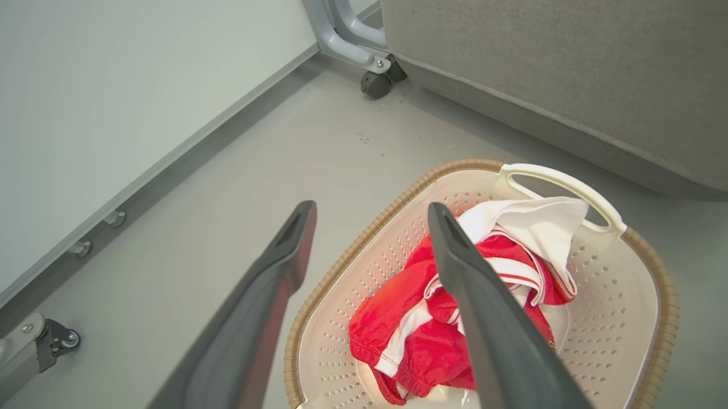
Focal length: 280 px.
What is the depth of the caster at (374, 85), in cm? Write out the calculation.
Actual size: about 6.6 cm
Opposite edges: (360, 84), (391, 87)
Apparent size = sqrt((391 - 360)^2 + (87 - 84)^2) = 31 px
Distance from the camera = focal length * actual size / apparent size = 280 * 6.6 / 31 = 59.6 cm
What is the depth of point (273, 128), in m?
0.632
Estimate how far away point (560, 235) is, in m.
0.272
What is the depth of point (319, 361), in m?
0.260
